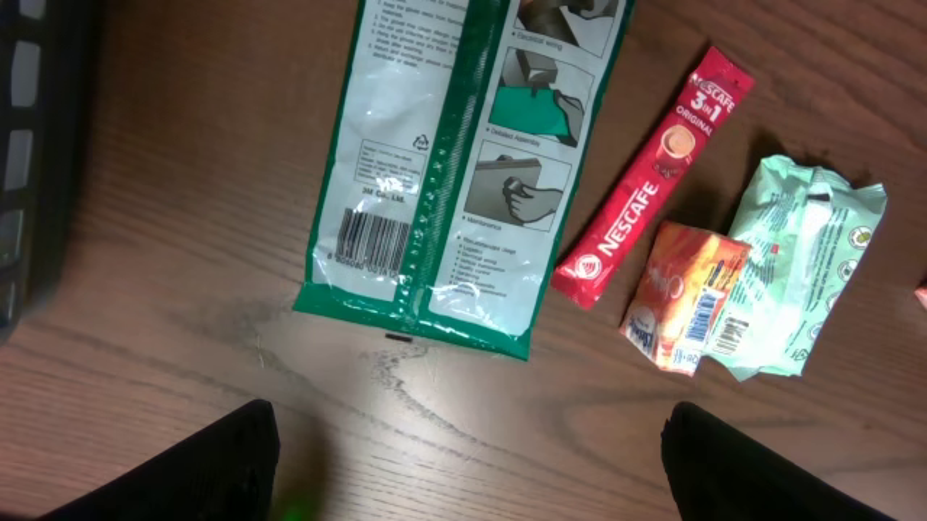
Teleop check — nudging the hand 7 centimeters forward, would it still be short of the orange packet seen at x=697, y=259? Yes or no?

Yes.

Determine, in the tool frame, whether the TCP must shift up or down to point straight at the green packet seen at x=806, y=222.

Down.

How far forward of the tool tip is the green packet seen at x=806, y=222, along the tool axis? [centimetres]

About 17.2 centimeters.

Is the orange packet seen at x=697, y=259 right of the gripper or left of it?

Right.

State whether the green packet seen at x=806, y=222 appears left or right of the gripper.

Right.

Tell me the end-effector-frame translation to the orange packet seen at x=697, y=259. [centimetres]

Right: 11.4 centimeters, down: 2.9 centimeters, forward: 13.8 centimeters.

